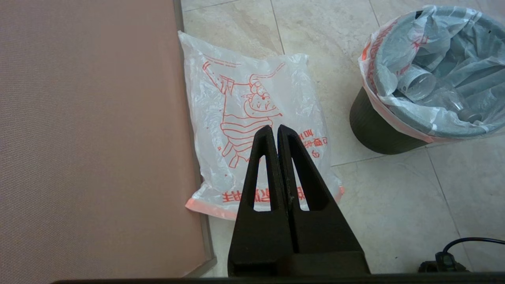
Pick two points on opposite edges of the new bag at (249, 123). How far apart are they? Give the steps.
True size ≈ 33.3 cm
Edge pixels: (192, 126), (325, 120)
Size in the image = sqrt((325 - 192)^2 + (126 - 120)^2) = 133 px
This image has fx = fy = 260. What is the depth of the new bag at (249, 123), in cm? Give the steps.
Depth = focal length * true size / size in the image = 260 * 33.3 / 133 = 65.1 cm
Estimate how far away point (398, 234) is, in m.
0.65
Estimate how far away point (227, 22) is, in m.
0.88
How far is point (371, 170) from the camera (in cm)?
69.7
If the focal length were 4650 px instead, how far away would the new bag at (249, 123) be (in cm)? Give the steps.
Depth = focal length * true size / size in the image = 4650 * 33.3 / 133 = 1164.2 cm
